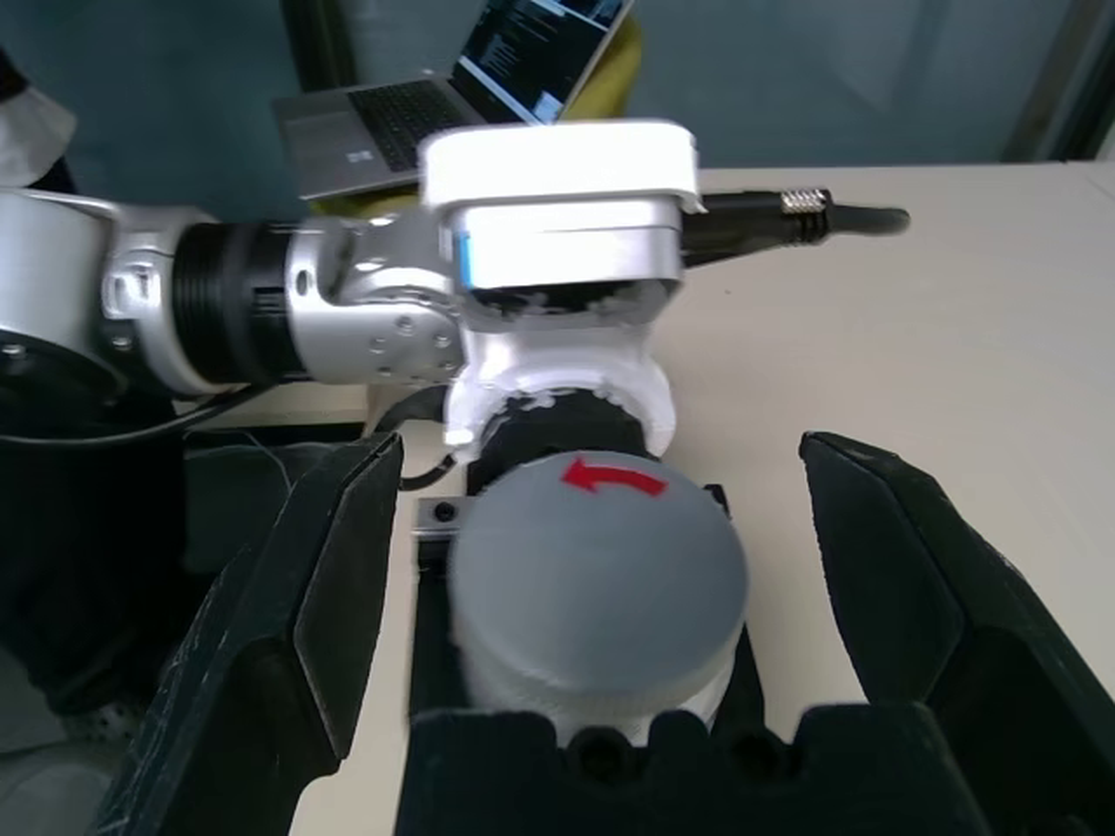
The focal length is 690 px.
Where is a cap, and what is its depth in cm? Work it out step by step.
Location: (600, 566)
Endpoints: (450, 597), (746, 597)
Size in the image = 746 - 450 = 296 px
Physical size ≈ 5.0 cm
Distance from the camera = focal length · physical size / size in the image = 690 · 5.0 / 296 = 11.7 cm
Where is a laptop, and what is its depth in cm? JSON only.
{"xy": [507, 68], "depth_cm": 67.8}
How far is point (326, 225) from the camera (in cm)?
23.1
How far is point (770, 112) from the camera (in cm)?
101.5
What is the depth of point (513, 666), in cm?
10.7
